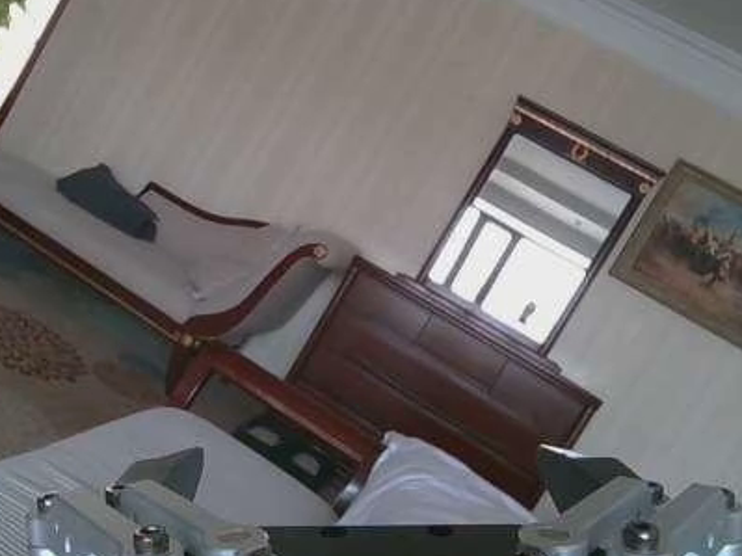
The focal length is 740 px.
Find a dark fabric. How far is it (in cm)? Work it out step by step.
Location: (92, 186)
Endpoints: (73, 173), (155, 224)
Span in pixels = sqrt((155 - 73)**2 + (224 - 173)**2) = 97 px
Physical span ~ 44.2 cm
Distance = focal length * physical span / span in pixels = 740 * 44.2 / 97 = 337.2 cm
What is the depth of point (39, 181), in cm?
341.0
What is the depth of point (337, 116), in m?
3.54
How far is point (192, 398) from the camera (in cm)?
159.2
